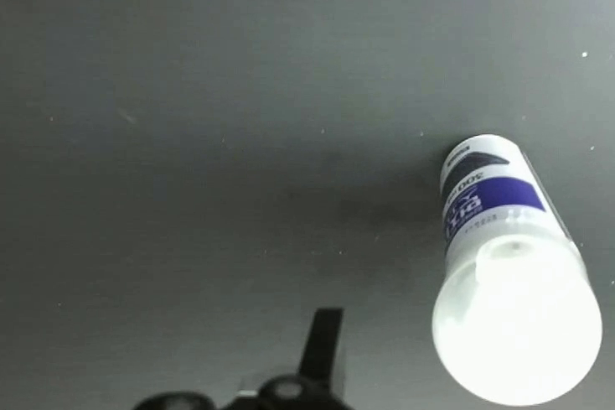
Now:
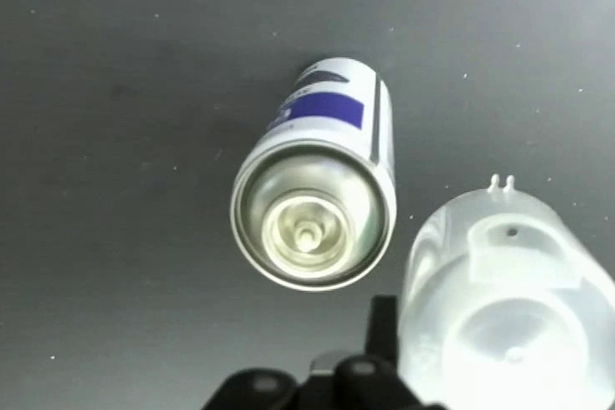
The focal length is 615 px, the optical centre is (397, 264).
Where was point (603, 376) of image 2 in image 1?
moved
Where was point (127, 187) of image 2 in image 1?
[300, 273]
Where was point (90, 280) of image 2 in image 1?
[268, 354]
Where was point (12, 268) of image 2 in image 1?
[204, 349]
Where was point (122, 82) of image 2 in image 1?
[295, 187]
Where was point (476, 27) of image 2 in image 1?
[600, 105]
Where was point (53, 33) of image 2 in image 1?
[239, 154]
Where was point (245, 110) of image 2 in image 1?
[398, 198]
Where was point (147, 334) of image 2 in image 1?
hidden
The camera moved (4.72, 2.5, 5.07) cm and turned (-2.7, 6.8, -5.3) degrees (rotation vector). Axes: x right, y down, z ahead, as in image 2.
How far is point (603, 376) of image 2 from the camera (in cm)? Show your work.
In image 1: it moved, so can't triangulate
Depth ≈ 15.7 cm
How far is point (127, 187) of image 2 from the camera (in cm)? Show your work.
In image 1: (300, 273)
Lens distortion: small
With the camera's turn undone = (300, 273) rotated by (2.7, -6.8, 5.3) degrees = (224, 231)
Parallax in x = 224 − 127 = 97 px
Pixels from centre = 224 − 397 = -173 px
Depth = (focal length × move right − pixels from centre × move ahead) ÷ parallax = (615 × 4.72 − (-173) × 5.07) ÷ 97 = (2902.8 − (-877.11)) ÷ 97 = 3779.91 ÷ 97 = 39.0 cm
